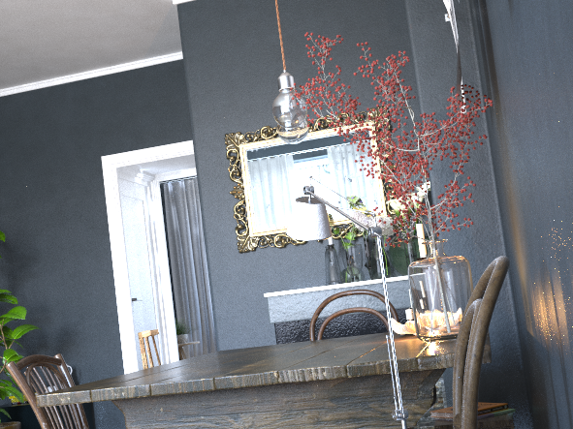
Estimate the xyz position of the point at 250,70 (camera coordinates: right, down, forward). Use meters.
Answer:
(-0.23, -0.92, 5.53)

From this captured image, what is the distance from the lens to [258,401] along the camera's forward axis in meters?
2.19

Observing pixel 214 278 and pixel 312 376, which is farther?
pixel 214 278

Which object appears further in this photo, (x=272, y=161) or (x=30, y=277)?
(x=30, y=277)

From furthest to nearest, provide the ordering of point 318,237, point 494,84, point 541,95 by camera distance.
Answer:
1. point 494,84
2. point 318,237
3. point 541,95

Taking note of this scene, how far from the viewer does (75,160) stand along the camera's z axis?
7.00 meters

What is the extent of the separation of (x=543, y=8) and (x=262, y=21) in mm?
4530

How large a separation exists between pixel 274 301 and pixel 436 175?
120 cm

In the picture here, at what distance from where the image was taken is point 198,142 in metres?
5.57

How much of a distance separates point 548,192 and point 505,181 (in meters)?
1.63

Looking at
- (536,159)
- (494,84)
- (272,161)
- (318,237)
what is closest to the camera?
(536,159)

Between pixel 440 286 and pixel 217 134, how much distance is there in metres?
3.32

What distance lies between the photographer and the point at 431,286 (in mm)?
2435

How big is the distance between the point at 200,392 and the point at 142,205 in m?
5.48

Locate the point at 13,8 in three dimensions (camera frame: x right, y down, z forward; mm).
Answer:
(-1762, -1331, 5491)

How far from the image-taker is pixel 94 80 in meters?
7.02

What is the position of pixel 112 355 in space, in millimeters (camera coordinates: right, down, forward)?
(-1391, 1134, 6794)

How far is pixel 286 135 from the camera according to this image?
2933 mm

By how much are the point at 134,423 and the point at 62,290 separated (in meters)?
4.89

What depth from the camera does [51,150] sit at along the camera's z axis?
278 inches

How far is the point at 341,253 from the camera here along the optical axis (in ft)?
16.8

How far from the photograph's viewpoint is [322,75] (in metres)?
5.43

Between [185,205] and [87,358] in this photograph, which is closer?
[87,358]
